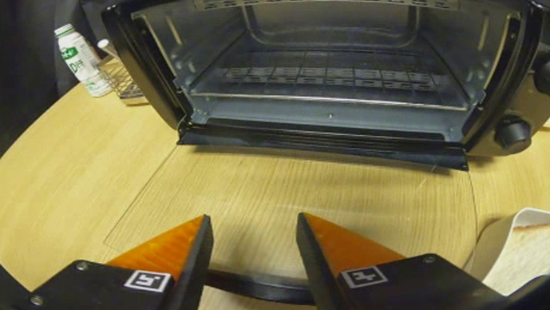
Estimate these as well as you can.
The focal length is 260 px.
The wooden table at (69, 191) further away than the spot at pixel (423, 133)? True or false? true
Is the spot at pixel (240, 132) nearer than 10 cm to the camera or not? True or false? false
Taking depth into account, what's the distance between the spot at pixel (240, 132) and the wooden table at (69, 191)? Roughly is fine. ~26 cm
Roughly how far is the spot at pixel (350, 145) from the spot at pixel (176, 238) in the actual scene? Roughly is fine. ~17 cm
